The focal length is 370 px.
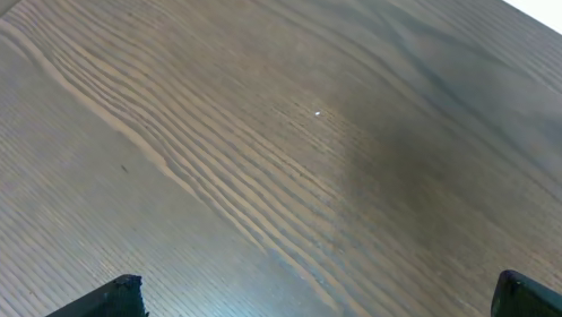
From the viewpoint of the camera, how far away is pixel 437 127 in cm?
33.4

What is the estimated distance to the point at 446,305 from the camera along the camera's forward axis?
290mm

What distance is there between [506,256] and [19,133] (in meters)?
0.456

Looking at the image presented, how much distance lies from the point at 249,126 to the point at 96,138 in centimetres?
14.3

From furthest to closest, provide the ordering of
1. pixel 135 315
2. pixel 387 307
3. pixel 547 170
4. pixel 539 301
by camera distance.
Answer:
1. pixel 547 170
2. pixel 387 307
3. pixel 135 315
4. pixel 539 301

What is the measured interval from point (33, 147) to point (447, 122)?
38.8 centimetres

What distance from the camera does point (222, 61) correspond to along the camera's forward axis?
37.1 cm

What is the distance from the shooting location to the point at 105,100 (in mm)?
368

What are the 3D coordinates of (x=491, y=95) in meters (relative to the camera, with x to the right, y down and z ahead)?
(0.204, -0.061, 0.339)

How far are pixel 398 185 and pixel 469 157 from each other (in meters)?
0.072

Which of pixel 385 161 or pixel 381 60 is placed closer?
pixel 385 161

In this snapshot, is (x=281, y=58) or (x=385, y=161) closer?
(x=385, y=161)

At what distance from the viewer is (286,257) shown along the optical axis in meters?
0.312

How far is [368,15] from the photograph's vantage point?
37.4 centimetres

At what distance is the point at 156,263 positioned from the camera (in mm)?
319

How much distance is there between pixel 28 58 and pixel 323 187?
323 millimetres

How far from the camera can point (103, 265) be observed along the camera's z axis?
0.322 m

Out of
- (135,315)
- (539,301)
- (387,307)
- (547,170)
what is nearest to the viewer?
(539,301)

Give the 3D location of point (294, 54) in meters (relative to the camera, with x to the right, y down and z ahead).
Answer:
(0.014, -0.103, 0.367)

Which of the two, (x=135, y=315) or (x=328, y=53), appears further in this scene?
(x=328, y=53)

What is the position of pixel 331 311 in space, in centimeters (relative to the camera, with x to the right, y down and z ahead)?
(4.2, 12.5, 29.6)

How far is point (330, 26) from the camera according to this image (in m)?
0.373

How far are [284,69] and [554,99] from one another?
0.264 m
